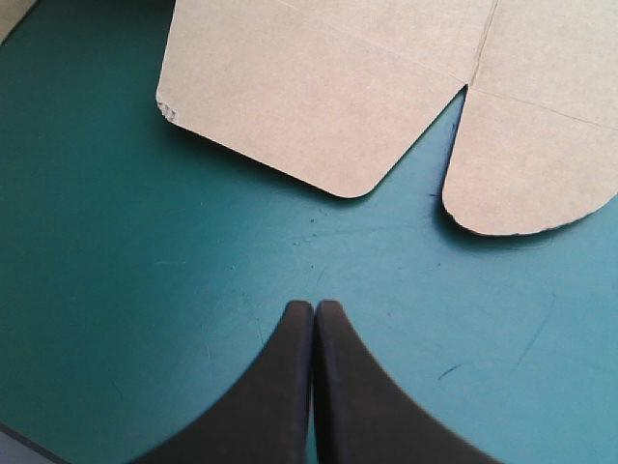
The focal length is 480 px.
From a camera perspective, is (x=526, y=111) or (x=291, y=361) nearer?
(x=291, y=361)

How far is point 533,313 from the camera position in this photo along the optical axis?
9.03 inches

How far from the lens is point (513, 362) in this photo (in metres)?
0.221

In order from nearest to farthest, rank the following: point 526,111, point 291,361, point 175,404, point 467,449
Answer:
point 467,449, point 291,361, point 175,404, point 526,111

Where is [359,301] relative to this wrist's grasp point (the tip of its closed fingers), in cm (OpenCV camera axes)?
(2.4, 1.2, 10.9)

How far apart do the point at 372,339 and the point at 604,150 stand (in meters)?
0.162

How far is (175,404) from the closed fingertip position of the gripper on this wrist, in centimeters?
12.1

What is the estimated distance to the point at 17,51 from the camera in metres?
0.288

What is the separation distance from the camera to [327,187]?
25.1 centimetres

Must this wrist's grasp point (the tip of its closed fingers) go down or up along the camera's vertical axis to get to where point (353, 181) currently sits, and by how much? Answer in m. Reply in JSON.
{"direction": "up", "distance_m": 0.047}

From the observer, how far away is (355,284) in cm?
23.4

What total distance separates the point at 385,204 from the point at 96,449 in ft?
0.572

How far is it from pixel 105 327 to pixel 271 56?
17.0cm

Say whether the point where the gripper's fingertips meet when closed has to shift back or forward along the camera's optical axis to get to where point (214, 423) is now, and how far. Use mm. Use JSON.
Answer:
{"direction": "back", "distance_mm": 54}

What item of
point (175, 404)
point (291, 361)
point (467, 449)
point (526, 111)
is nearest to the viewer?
point (467, 449)

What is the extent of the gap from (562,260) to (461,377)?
79 millimetres

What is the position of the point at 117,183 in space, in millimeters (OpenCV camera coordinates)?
(-101, -14, 255)

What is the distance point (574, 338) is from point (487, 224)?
0.065 meters

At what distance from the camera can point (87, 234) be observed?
243 millimetres

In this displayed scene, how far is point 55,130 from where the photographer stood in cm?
26.7

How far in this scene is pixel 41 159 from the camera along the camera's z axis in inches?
10.24

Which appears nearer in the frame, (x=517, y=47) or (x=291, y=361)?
(x=291, y=361)

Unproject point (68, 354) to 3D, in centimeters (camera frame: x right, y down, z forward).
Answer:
(-11.0, 6.6, 22.0)

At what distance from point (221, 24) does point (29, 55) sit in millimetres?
118

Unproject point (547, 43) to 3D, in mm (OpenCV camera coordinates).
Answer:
(145, -100, 291)

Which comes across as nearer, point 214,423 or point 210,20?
point 214,423

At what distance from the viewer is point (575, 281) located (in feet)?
0.772
